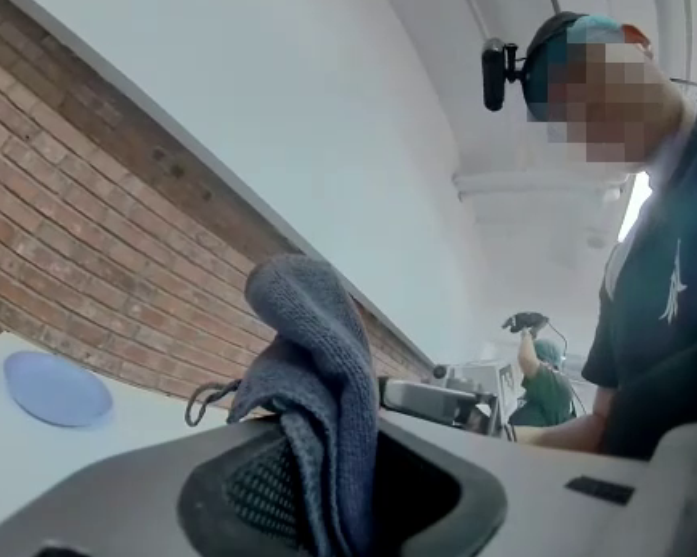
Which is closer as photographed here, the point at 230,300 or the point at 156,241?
the point at 156,241

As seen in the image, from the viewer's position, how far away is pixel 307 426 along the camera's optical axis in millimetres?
77

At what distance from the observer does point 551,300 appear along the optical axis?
2929 millimetres

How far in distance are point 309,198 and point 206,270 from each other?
42.5 centimetres

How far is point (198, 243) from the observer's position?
26.87 inches

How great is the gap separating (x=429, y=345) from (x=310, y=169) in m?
1.53

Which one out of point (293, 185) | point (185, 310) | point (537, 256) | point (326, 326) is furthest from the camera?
point (537, 256)

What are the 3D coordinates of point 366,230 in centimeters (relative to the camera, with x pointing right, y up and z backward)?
(8.4, 21.9, -109.0)

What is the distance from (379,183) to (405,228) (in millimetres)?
323

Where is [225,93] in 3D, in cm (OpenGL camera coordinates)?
(-34.2, 53.7, -56.1)

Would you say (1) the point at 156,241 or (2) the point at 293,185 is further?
(2) the point at 293,185

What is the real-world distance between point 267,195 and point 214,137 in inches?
8.86

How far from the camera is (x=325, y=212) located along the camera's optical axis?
0.89 meters

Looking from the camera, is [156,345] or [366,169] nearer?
[156,345]

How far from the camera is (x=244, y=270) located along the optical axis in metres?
0.81

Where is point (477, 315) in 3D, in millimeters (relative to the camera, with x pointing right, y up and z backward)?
(1757, -482, -3065)

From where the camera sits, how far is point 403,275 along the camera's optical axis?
1.37 meters

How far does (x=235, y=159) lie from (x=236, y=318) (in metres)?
0.52

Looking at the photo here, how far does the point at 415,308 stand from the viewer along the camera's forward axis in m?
1.52

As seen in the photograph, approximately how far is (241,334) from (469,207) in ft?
7.88

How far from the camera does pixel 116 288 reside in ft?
1.66

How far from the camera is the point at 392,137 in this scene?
1207 mm

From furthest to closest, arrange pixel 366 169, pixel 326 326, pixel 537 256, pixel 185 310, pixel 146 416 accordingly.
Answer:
pixel 537 256
pixel 366 169
pixel 185 310
pixel 146 416
pixel 326 326
